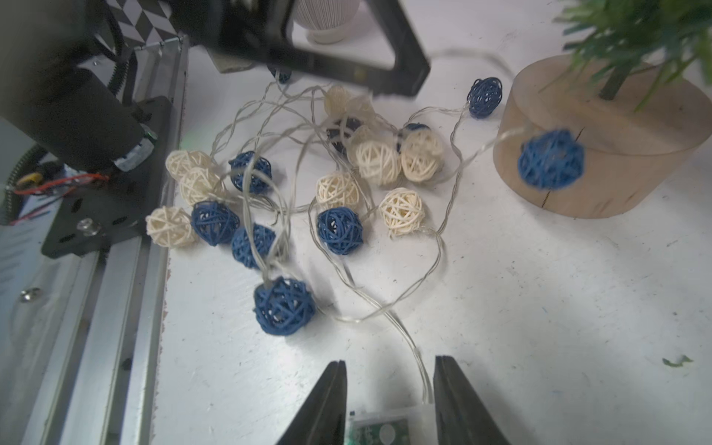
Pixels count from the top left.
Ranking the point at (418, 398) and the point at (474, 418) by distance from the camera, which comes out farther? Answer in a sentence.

Comparing the point at (474, 418) and the point at (418, 398), the more distant object is the point at (418, 398).

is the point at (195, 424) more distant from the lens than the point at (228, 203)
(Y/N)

N.

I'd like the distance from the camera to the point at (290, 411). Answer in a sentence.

The depth of the point at (290, 411) is 12.3cm.

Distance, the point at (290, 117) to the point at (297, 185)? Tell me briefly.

Straight-line distance, the point at (290, 117) to the point at (297, 185): 9.4cm.

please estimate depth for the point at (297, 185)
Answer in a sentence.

The distance from the camera to the point at (297, 185) is 20.5cm.

